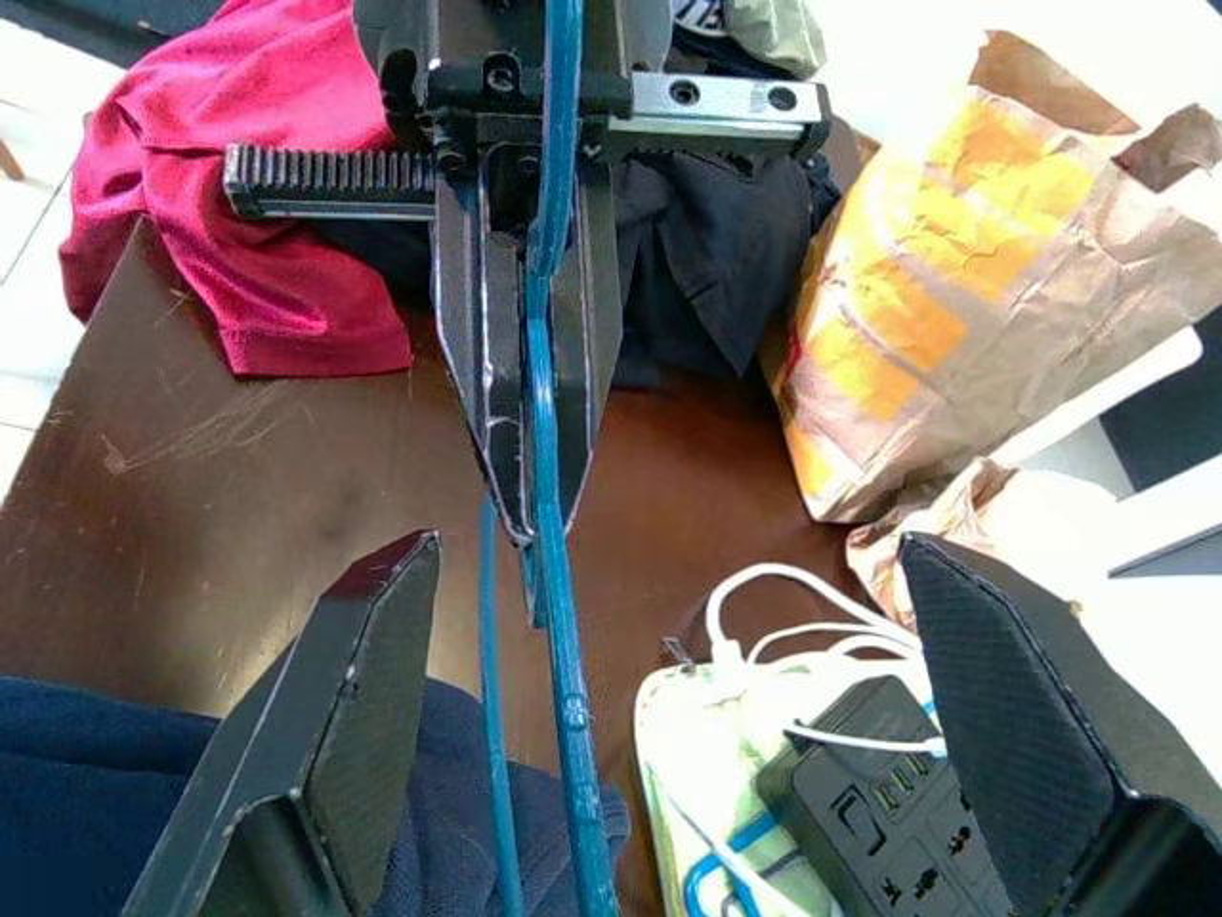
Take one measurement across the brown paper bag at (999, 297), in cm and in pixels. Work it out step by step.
Physical size ≈ 16.9 cm
Endpoints: (904, 146), (1064, 400)
Size in pixels = √((1064 − 904)² + (400 − 146)²) = 300 px
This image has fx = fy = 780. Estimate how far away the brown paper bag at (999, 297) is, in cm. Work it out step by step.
Distance = focal length × physical size / size in pixels = 780 × 16.9 / 300 = 43.9 cm
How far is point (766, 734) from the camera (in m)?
0.362
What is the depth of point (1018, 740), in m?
0.081
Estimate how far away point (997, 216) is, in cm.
39.5
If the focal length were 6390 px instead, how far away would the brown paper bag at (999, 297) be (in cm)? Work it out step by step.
Distance = focal length × physical size / size in pixels = 6390 × 16.9 / 300 = 360.0 cm
